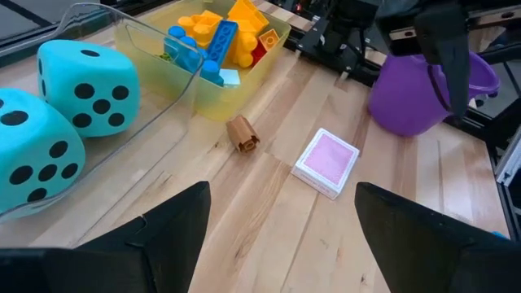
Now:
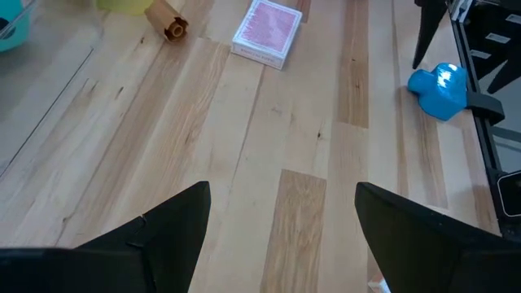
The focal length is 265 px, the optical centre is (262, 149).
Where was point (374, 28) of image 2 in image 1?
[421, 175]
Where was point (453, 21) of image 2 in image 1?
[498, 183]
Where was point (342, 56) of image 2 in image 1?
hidden
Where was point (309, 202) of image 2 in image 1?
out of view
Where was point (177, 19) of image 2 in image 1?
[252, 137]
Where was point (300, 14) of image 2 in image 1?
[357, 151]
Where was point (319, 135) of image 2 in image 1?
[362, 279]
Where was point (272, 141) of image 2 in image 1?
[316, 275]
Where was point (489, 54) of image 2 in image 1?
out of view
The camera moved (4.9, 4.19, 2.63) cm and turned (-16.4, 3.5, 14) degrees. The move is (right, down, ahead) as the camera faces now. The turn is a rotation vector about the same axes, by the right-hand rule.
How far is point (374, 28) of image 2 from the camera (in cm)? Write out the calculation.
In image 1: (421, 175)
Lens distortion: small
With the camera's turn undone = (421, 175) rotated by (16.4, -3.5, -14) degrees = (397, 62)
Parallax in y = 62 - 28 = 34 px
Pixels from centre = 62 - 149 = -87 px
Depth = (focal length × move down - pixels from centre × move ahead) / parallax = (265 × 4.19 - (-87) × 2.63) / 34 = (1110.35 - (-228.81)) / 34 = 1339.16 / 34 = 39.4 cm
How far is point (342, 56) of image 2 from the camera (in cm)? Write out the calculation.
In image 1: hidden, so can't triangulate
Estimated depth ≈ 34.9 cm
